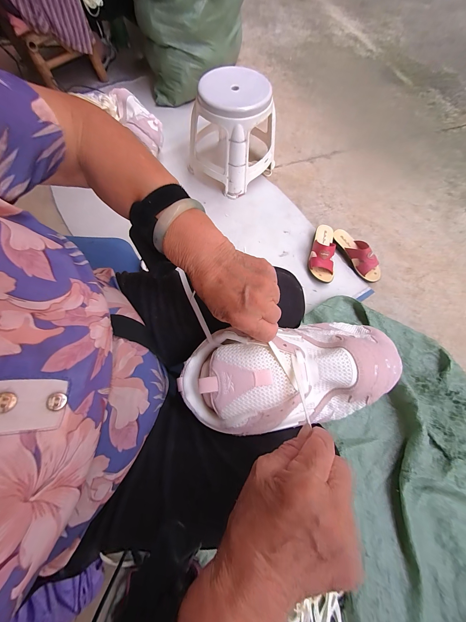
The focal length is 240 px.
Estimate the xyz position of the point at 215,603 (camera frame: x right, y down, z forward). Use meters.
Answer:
(-0.011, 0.171, 0.165)

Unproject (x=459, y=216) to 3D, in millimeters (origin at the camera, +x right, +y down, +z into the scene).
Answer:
(943, -406, 990)

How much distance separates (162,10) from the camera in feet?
2.60

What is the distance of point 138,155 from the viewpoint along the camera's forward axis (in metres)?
0.23

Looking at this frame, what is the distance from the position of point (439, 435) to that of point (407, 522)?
0.763 ft

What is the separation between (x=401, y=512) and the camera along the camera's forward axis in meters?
0.66

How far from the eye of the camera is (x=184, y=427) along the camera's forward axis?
31.8 centimetres

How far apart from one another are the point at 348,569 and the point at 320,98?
1.75m

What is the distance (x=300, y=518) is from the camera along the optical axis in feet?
0.54

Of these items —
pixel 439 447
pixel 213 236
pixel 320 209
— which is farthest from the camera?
pixel 320 209

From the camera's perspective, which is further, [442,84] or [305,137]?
[442,84]

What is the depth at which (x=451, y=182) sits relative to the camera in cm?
105.1

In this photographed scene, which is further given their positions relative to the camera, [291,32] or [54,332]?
[291,32]

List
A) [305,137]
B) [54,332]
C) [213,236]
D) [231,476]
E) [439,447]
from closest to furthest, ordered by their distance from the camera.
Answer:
[54,332] → [213,236] → [231,476] → [439,447] → [305,137]

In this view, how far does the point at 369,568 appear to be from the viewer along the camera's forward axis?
2.100ft

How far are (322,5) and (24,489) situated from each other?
2.76 m

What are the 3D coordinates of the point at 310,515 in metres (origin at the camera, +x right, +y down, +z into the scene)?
(0.047, 0.121, 0.163)

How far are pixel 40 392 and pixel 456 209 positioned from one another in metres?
1.45

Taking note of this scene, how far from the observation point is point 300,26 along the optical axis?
143.8 cm

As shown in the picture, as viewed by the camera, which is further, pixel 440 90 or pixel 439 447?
pixel 440 90

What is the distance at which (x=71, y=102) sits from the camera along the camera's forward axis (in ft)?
0.67

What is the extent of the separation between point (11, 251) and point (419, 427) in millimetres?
883

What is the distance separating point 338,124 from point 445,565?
1663 millimetres
